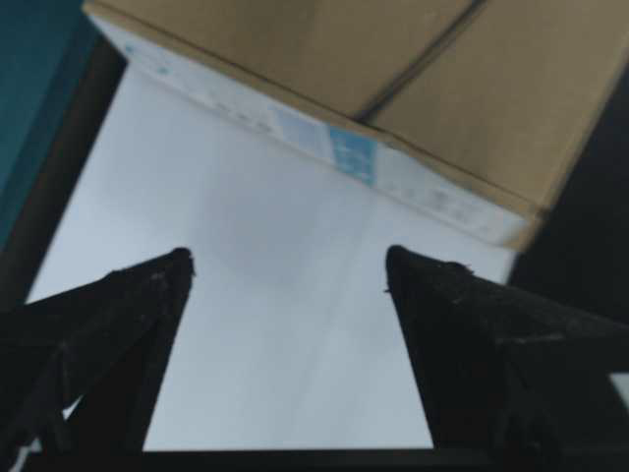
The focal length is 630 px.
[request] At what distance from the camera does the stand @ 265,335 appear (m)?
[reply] 0.302
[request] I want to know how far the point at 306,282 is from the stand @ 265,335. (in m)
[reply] 0.032
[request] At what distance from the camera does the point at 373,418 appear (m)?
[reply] 0.287
